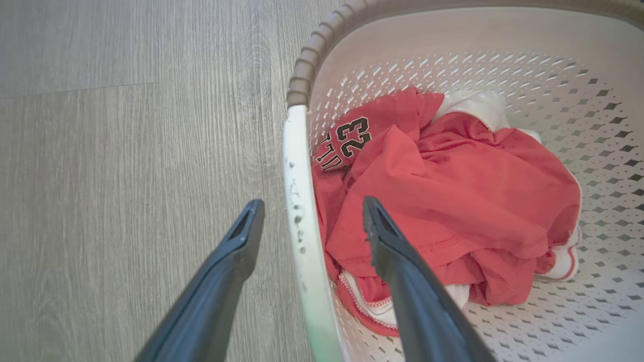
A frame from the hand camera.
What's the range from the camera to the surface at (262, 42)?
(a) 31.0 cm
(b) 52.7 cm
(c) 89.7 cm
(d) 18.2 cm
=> a
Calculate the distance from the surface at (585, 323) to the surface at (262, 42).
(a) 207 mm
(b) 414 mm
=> b
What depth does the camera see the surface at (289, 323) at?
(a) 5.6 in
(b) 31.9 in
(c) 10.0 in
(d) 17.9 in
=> c
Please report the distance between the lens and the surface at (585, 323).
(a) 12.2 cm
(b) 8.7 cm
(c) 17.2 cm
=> c
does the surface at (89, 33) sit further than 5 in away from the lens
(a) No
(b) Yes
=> b
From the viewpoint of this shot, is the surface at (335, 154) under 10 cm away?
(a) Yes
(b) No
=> b
